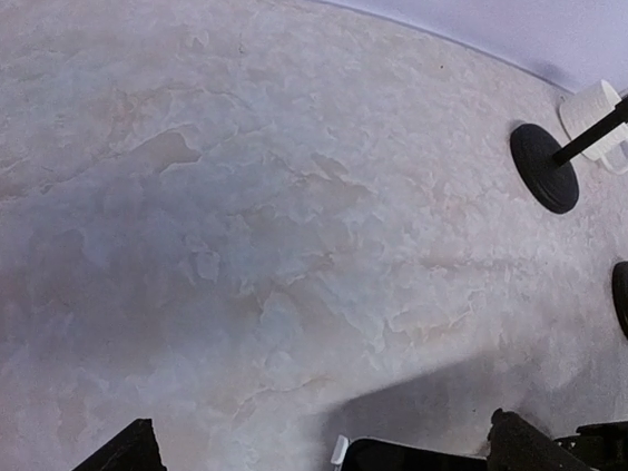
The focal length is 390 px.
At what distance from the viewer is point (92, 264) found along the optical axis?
0.191 meters

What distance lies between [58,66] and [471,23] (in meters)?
0.471

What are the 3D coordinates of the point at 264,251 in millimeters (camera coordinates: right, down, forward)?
(-29, 9, 233)

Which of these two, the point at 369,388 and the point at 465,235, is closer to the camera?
the point at 369,388

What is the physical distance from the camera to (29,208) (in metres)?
0.185

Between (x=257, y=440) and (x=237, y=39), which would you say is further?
(x=237, y=39)

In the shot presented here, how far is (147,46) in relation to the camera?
25.6 centimetres

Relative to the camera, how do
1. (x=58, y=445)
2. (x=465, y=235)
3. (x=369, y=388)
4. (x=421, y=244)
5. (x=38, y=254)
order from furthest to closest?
1. (x=465, y=235)
2. (x=421, y=244)
3. (x=369, y=388)
4. (x=38, y=254)
5. (x=58, y=445)

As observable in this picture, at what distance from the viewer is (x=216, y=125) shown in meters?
0.253

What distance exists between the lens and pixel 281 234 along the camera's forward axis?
0.241 m

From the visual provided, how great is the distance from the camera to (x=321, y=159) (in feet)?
0.901

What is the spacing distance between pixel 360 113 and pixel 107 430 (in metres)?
0.284

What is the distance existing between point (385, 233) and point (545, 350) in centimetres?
18.6

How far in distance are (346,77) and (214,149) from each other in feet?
0.471

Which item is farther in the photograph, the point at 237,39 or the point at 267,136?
the point at 237,39

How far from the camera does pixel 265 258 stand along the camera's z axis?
0.231 m

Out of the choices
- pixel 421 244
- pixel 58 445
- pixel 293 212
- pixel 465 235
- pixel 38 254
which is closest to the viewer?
pixel 58 445

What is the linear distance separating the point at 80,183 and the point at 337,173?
0.562 ft

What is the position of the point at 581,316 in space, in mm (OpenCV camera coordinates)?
(278, 82, 337)

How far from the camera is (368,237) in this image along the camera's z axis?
0.265 metres

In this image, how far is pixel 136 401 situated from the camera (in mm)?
174

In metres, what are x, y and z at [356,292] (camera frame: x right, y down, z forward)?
(0.027, 0.036, 0.246)

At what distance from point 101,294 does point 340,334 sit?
139 mm
